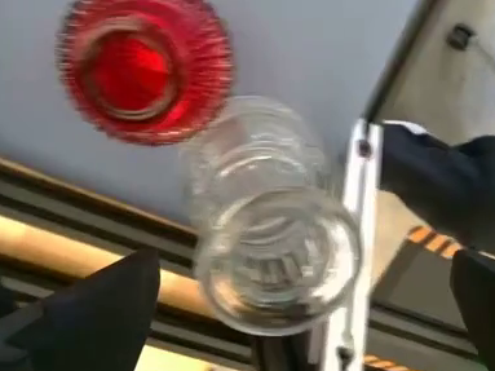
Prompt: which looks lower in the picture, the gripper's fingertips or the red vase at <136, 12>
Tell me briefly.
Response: The gripper's fingertips are lower in the picture.

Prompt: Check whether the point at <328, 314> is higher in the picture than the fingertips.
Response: No.

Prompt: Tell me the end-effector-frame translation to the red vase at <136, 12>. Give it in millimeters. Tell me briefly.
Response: 49 mm left, 64 mm up and 38 mm forward from the fingertips.

